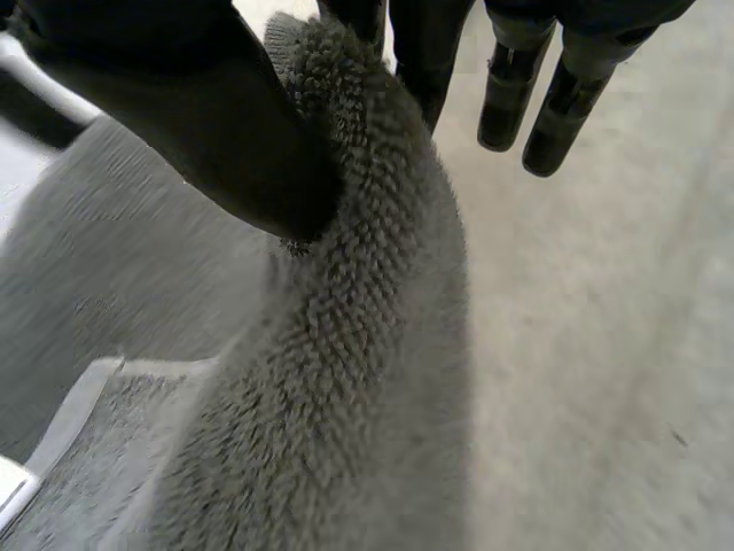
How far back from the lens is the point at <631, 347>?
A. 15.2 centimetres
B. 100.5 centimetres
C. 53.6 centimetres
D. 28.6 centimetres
C

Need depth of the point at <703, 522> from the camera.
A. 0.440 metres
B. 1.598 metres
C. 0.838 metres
A

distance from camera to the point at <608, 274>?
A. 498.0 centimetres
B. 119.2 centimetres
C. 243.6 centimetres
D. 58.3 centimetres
D

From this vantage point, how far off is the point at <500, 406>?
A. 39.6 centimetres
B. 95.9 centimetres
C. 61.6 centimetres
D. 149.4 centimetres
C

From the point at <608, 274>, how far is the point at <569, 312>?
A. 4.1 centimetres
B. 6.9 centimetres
B

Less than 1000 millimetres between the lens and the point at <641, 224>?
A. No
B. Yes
B

